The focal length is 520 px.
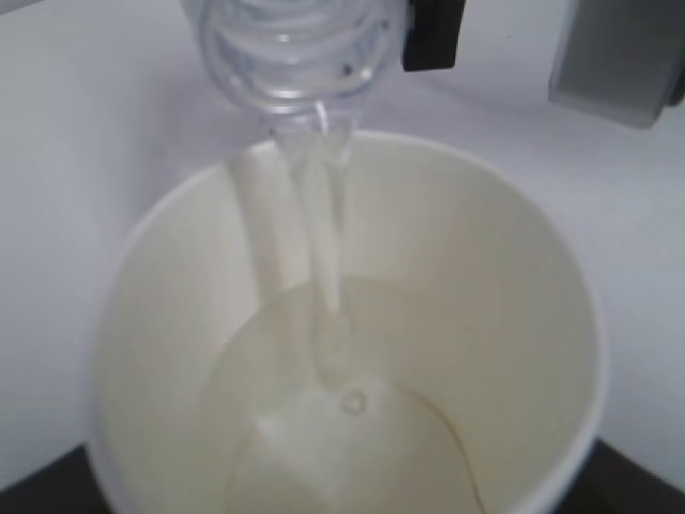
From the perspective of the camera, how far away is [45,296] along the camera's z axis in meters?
0.216

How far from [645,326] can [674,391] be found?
27 mm

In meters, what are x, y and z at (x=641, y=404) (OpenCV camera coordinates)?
(0.106, 0.058, 0.188)

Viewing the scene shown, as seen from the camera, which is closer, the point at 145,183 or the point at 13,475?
the point at 13,475

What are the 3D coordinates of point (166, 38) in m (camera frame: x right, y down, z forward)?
(-0.113, -0.130, 0.341)

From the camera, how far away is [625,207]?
24.9 cm

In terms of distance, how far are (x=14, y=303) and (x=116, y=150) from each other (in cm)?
9.4

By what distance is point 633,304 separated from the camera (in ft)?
0.704

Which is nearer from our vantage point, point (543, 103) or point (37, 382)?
point (37, 382)

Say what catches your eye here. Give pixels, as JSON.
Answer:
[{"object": "cup", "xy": [515, 289]}]

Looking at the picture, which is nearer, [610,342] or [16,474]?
[16,474]

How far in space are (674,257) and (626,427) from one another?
0.289 feet

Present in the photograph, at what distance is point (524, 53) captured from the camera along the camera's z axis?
33.1 cm

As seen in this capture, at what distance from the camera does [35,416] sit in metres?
0.183

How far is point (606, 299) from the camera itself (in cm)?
21.7

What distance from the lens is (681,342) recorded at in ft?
0.669

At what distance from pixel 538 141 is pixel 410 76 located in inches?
3.39

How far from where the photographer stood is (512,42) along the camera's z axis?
33.9 centimetres
